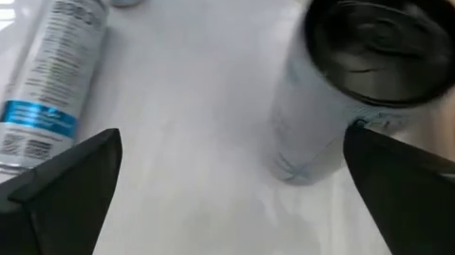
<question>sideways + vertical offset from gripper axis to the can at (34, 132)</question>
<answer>12.9 centimeters to the left, 4.5 centimeters down</answer>
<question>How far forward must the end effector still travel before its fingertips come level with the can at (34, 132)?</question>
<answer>9.6 centimeters</answer>
